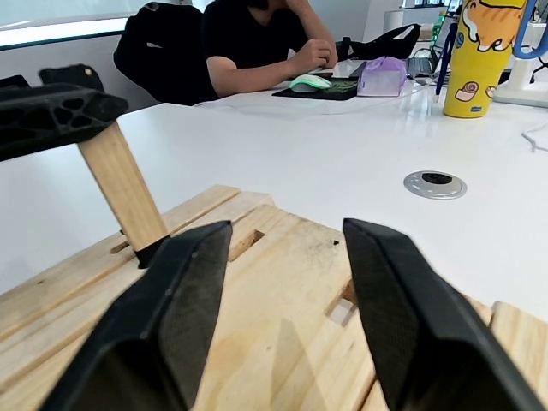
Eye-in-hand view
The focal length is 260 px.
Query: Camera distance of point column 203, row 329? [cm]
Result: roughly 7.4 centimeters
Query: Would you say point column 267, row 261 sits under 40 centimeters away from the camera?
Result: yes
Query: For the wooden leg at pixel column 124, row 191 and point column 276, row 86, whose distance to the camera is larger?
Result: point column 276, row 86
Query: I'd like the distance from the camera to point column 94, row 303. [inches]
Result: roughly 6.3 inches
